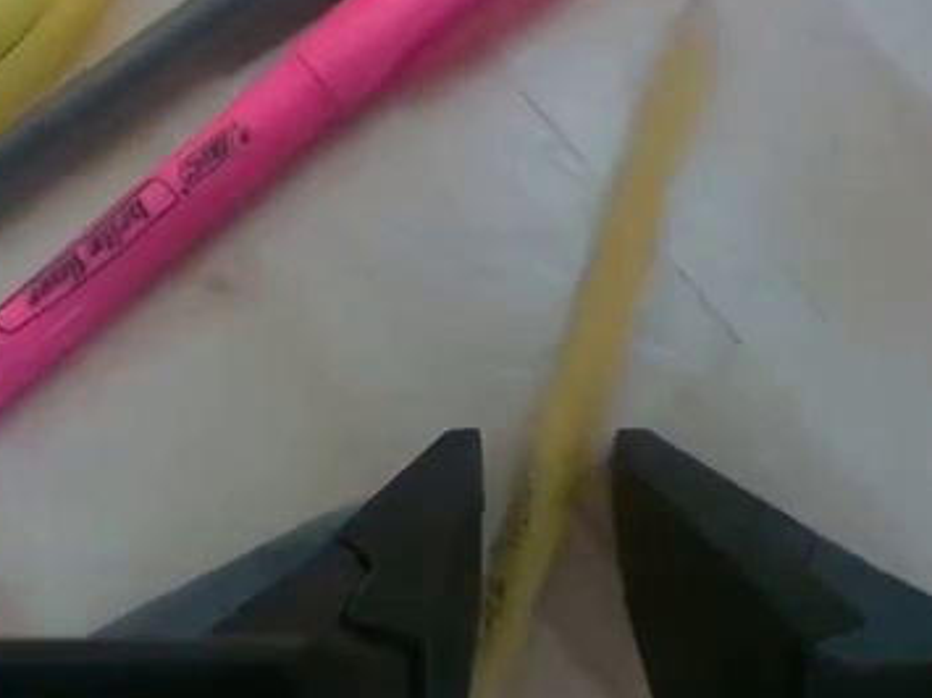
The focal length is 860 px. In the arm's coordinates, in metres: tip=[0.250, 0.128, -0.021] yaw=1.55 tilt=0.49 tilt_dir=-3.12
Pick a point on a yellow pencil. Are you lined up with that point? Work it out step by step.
Yellow pencil: pixel (602, 339)
Going straight down, the gripper lands at: (548, 463)
Error right in the picture ≈ 0.008 m
Error up in the picture ≈ 0.016 m
Picture right, in the arm's axes = (cos(yaw), sin(yaw)) = (cos(1.55), sin(1.55)) = (0.021, 1.000)
Picture up, in the arm's axes = (-sin(yaw), cos(yaw)) = (-1.000, 0.021)
Move = error right × picture right + error up × picture up = 0.008 × (0.021, 1.000) + 0.016 × (-1.000, 0.021) = (-0.016, 0.008) m
Goal = tip + move = (0.250, 0.128) + (-0.016, 0.008) = (0.234, 0.136) m
Distance to move = √((-0.016)² + 0.008²) = 0.018 m
Lined up (within 0.02 m)? 0.018 < 0.02, so yes
